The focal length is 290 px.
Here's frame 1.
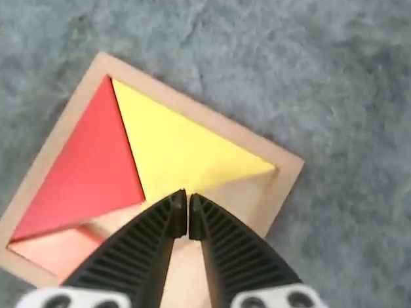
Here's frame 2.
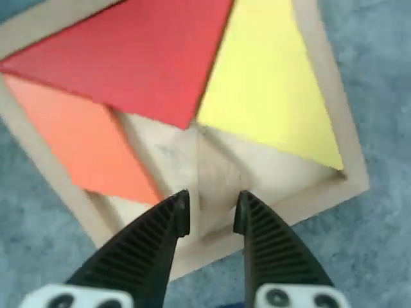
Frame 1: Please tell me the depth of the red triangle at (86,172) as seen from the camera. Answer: 0.147 metres
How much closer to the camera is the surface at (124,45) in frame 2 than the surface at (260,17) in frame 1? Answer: 0.064 metres
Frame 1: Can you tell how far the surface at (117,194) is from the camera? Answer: 0.147 metres
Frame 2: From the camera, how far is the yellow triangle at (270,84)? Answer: 0.110 metres
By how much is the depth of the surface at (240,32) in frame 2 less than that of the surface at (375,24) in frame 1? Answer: 0.060 metres
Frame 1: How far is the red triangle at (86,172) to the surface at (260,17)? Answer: 0.124 metres
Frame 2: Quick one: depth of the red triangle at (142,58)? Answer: 0.101 metres
